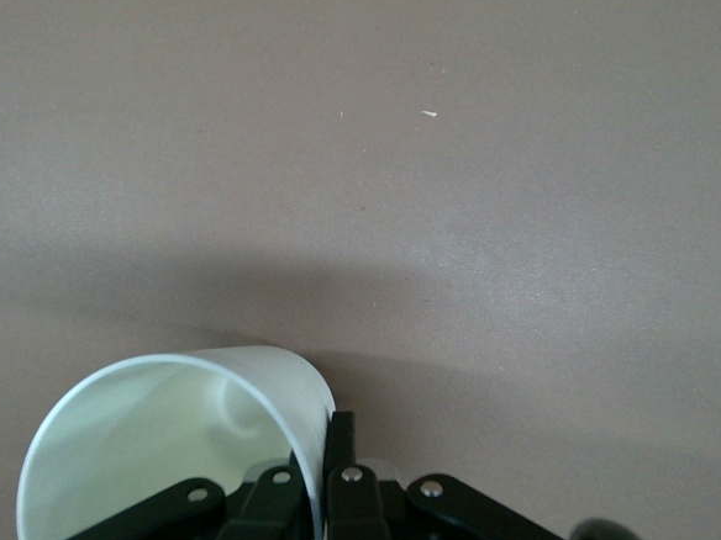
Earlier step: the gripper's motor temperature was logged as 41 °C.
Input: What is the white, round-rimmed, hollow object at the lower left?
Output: It looks like a plain white cup.
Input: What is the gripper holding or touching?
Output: The wall of a white cup
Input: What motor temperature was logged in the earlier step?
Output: 41 °C
Input: From the camera, how far is the cup @ [147, 446], in inches?
Output: Roughly 6.7 inches.
Input: how far away is the point at [487, 120] from the cup @ [147, 446]
Use inches.
Output: Roughly 7.4 inches.
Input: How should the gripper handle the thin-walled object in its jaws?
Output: Grip the wall gently so that it doesn't bend or get crushed.
